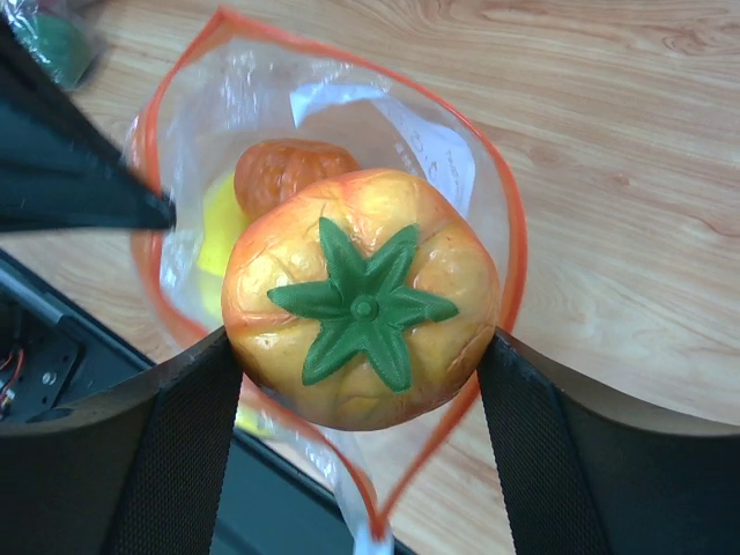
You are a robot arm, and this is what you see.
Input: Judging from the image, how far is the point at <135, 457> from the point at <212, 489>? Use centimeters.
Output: roughly 4.5 centimeters
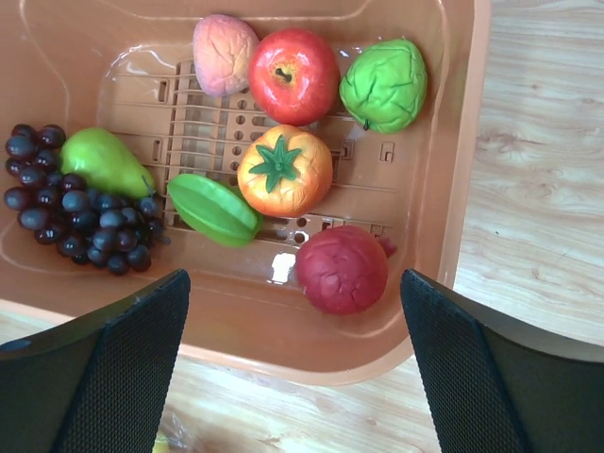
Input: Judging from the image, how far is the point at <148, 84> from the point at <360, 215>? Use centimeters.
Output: roughly 26.6 centimeters
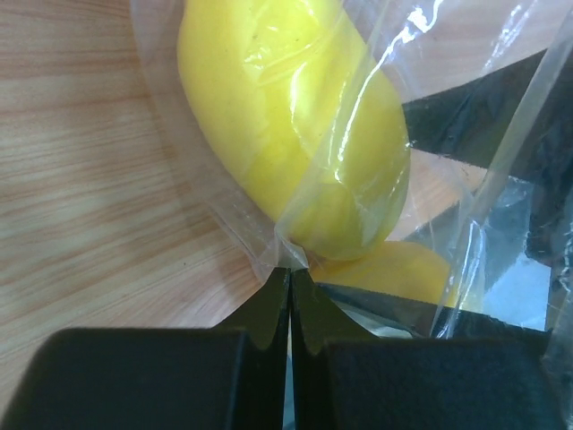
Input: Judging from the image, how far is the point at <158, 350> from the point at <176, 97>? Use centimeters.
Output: roughly 10.6 centimeters
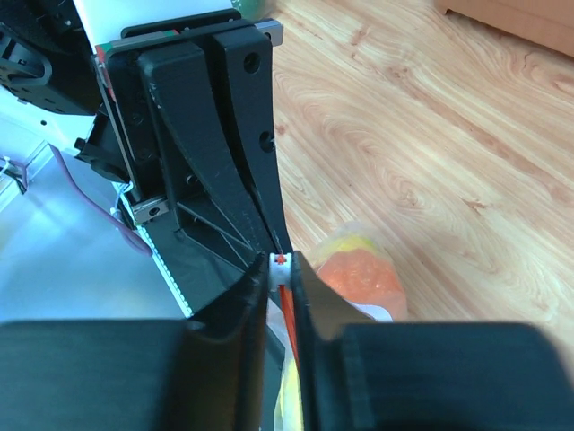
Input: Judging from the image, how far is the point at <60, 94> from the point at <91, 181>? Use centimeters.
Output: roughly 43.8 centimeters
